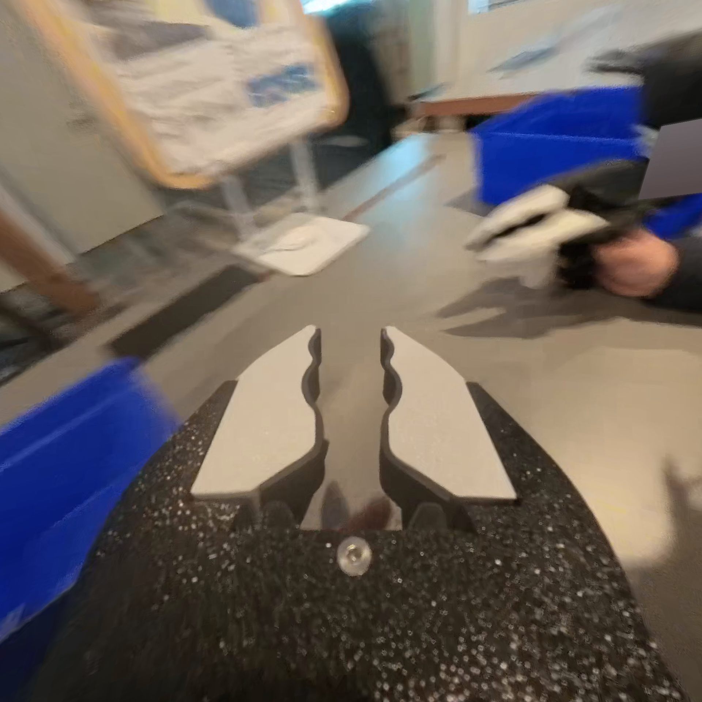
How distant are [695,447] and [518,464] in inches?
10.03

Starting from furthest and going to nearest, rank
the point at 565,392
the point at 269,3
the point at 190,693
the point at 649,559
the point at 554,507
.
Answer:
the point at 269,3, the point at 565,392, the point at 649,559, the point at 554,507, the point at 190,693

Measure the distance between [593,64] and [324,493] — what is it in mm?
1026

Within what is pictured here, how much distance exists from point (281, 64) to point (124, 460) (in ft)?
1.791

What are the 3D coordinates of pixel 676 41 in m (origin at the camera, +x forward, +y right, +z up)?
(0.189, 0.208, 0.198)

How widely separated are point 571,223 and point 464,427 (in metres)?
0.262

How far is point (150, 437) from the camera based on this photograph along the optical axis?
25.7 centimetres

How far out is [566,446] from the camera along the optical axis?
0.229m

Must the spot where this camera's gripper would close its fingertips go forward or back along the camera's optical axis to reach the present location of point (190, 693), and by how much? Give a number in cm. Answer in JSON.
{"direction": "back", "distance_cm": 10.7}

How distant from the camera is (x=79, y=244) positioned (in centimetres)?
285.9

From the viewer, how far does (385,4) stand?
2982 millimetres

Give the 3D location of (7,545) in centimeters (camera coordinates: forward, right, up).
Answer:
(25.6, -29.8, -16.9)

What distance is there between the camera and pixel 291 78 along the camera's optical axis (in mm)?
432

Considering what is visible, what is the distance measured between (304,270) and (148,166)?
0.229 meters

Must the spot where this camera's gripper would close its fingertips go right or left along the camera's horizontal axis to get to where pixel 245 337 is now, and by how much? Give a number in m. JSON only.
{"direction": "left", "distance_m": 0.143}

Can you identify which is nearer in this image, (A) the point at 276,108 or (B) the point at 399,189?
(A) the point at 276,108

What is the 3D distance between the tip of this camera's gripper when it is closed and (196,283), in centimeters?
49.2

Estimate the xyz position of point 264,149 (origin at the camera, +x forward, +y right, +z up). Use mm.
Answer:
(421, -124, 288)

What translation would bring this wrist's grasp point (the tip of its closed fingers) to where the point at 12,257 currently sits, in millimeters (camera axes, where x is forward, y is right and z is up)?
(1542, -1936, 528)

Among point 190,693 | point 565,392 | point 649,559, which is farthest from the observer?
point 565,392

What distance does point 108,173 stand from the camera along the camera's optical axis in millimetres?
2804

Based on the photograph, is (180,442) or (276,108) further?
(276,108)

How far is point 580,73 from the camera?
666mm

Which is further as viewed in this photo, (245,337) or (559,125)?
(559,125)

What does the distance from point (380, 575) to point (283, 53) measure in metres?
0.599

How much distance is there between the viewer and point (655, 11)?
968 mm

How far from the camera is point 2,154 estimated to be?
233.0 centimetres
